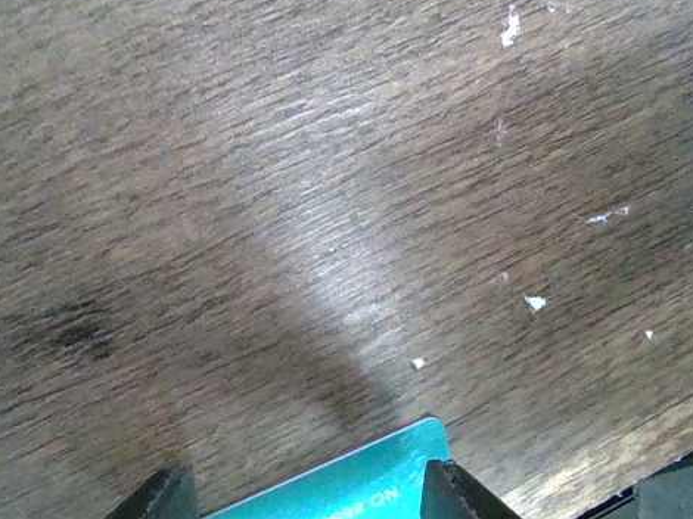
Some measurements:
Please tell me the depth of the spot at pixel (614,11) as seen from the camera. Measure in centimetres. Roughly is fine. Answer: Around 10 centimetres.
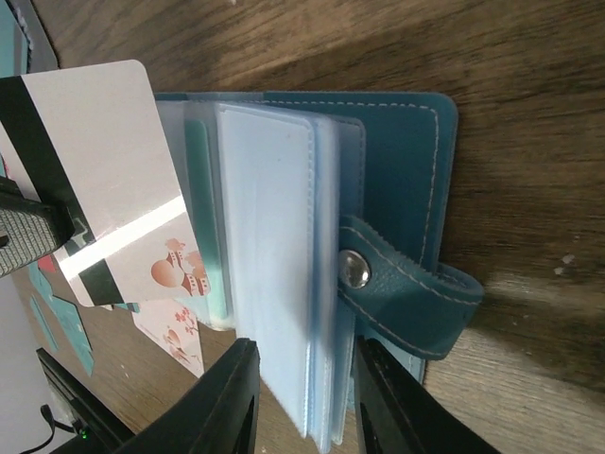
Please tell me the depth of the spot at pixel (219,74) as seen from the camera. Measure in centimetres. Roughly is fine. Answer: Around 13 centimetres.
